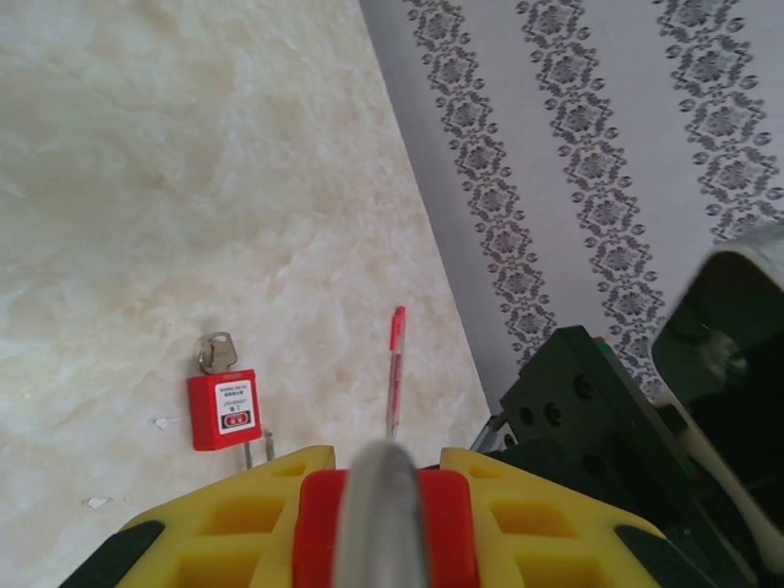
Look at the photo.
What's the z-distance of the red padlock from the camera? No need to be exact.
About 293 mm.
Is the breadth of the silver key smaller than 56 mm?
Yes.
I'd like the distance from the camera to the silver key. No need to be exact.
About 309 mm.
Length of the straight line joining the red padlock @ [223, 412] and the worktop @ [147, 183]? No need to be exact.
About 154 mm.
